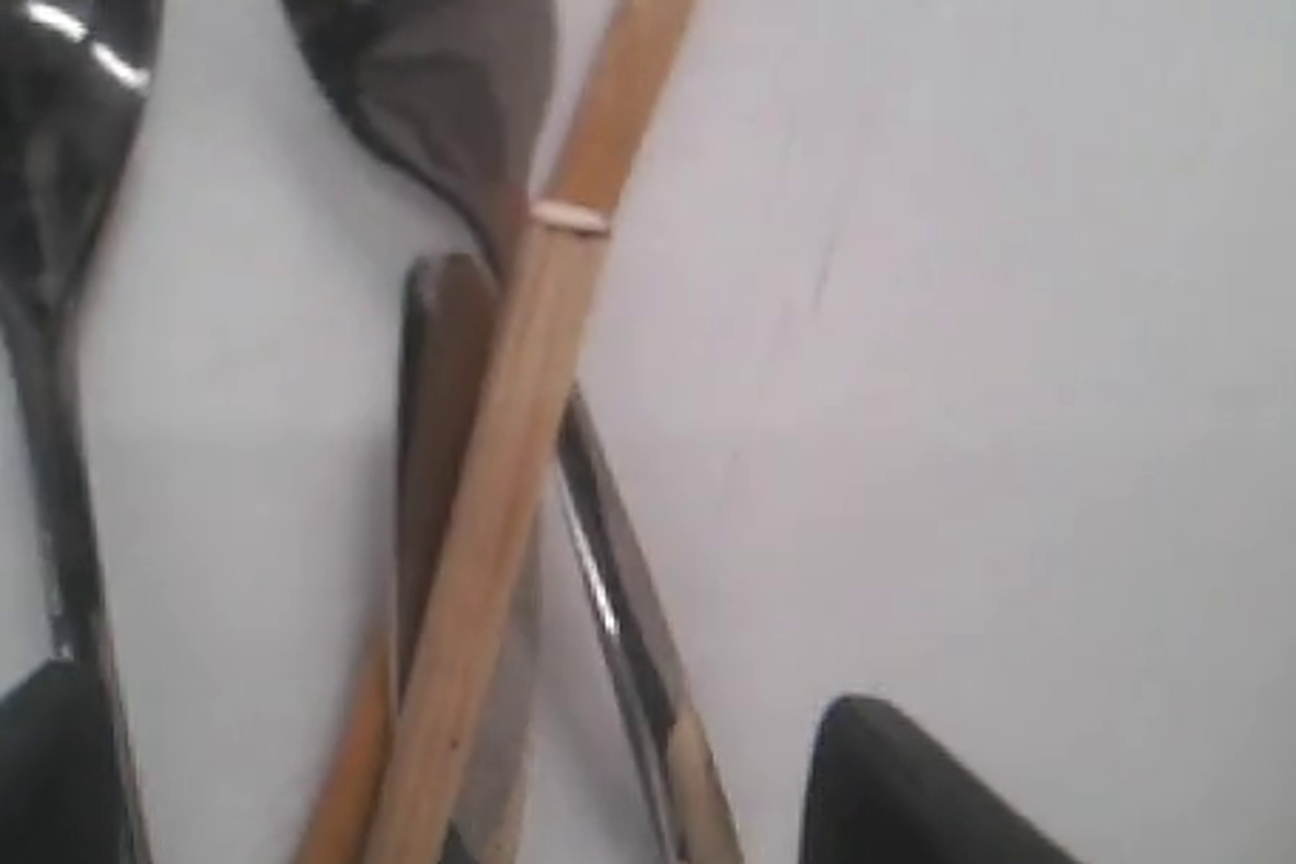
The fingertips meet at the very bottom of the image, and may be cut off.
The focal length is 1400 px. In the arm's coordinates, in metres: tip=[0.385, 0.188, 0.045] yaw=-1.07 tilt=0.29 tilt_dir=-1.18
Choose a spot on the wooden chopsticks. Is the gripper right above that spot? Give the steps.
Wooden chopsticks: pixel (513, 490)
Where the gripper would land: (383, 665)
Gap right in the image: about 0.013 m
Gap up in the image: about 0.021 m
Image right, in the arm's axes = (cos(yaw), sin(yaw)) = (cos(-1.07), sin(-1.07)) = (0.480, -0.877)
Image up, in the arm's axes = (-sin(yaw), cos(yaw)) = (0.877, 0.480)
Move = gap right * image right + gap up * image up = 0.013 * (0.480, -0.877) + 0.021 * (0.877, 0.480) = (0.025, -0.001) m
Target = tip + move = (0.385, 0.188) + (0.025, -0.001) = (0.410, 0.187) m
Length of the move = sqrt(0.025^2 + (-0.001)^2) = 0.025 m
Lined up (within 0.02 m)? 0.025 >= 0.02, so no
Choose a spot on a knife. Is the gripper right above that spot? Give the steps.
Knife: pixel (447, 402)
Where the gripper would land: (383, 665)
Gap right in the image: about 0.007 m
Gap up in the image: about 0.029 m
Image right, in the arm's axes = (cos(yaw), sin(yaw)) = (cos(-1.07), sin(-1.07)) = (0.480, -0.877)
Image up, in the arm's axes = (-sin(yaw), cos(yaw)) = (0.877, 0.480)
Move = gap right * image right + gap up * image up = 0.007 * (0.480, -0.877) + 0.029 * (0.877, 0.480) = (0.029, 0.008) m
Target = tip + move = (0.385, 0.188) + (0.029, 0.008) = (0.414, 0.196) m
Length of the move = sqrt(0.029^2 + 0.008^2) = 0.030 m
Lined up (within 0.02 m)? 0.030 >= 0.02, so no
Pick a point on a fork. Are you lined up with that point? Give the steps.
Fork: pixel (430, 32)
Where the gripper would land: (383, 665)
Gap right in the image: about 0.006 m
Gap up in the image: about 0.064 m
Image right, in the arm's axes = (cos(yaw), sin(yaw)) = (cos(-1.07), sin(-1.07)) = (0.480, -0.877)
Image up, in the arm's axes = (-sin(yaw), cos(yaw)) = (0.877, 0.480)
Move = gap right * image right + gap up * image up = 0.006 * (0.480, -0.877) + 0.064 * (0.877, 0.480) = (0.059, 0.025) m
Target = tip + move = (0.385, 0.188) + (0.059, 0.025) = (0.444, 0.213) m
Length of the move = sqrt(0.059^2 + 0.025^2) = 0.064 m
Lined up (within 0.02 m)? 0.064 >= 0.02, so no
